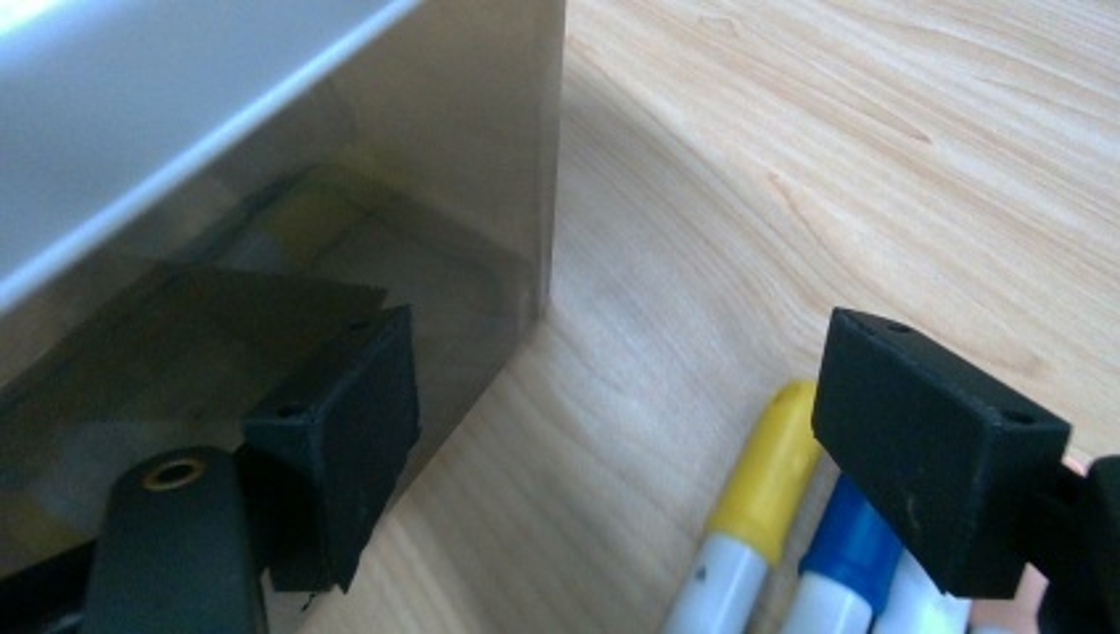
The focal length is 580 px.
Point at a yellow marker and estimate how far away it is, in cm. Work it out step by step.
Location: (764, 490)
Edges: (720, 499), (788, 527)
Size in pixels = √((788 - 720)² + (527 - 499)²) = 74 px
Actual size ≈ 1.6 cm
Distance from the camera = focal length · actual size / size in pixels = 580 · 1.6 / 74 = 12.5 cm
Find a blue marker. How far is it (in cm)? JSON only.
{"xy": [849, 561], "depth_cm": 12.1}
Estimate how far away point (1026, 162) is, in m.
0.202
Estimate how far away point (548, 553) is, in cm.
13.9
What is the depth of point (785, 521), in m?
0.128
